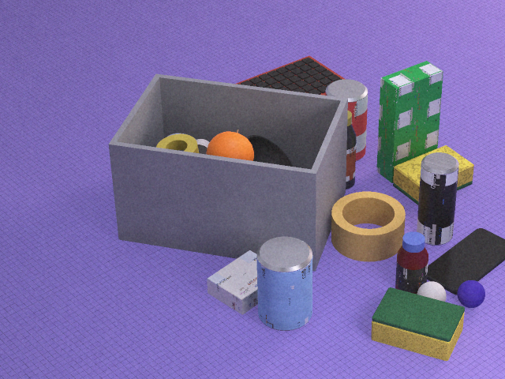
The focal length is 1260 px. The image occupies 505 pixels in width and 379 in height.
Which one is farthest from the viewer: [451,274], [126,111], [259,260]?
[126,111]

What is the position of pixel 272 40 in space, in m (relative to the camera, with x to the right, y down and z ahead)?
(0.038, -0.278, 2.356)

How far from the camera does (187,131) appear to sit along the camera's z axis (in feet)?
6.452

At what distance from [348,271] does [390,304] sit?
0.135m

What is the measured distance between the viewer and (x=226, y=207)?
5.847 feet

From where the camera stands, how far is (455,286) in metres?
1.758

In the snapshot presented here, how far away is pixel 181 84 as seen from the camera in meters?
1.919

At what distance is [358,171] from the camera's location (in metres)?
2.003

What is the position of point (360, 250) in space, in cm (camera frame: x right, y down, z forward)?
(15.5, 8.8, 180.9)

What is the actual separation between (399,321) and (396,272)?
0.107 m

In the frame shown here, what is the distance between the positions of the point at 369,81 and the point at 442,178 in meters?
0.492

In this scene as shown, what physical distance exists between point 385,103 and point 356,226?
7.56 inches

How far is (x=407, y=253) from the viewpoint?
171.0 centimetres

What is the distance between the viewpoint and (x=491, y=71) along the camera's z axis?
2.246 meters

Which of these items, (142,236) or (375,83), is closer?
(142,236)

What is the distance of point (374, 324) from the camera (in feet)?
5.458

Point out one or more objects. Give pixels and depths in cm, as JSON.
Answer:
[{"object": "sponge", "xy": [417, 324], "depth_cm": 164.8}, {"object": "bottle", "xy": [412, 263], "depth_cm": 171.0}]

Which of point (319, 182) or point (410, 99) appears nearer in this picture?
point (319, 182)
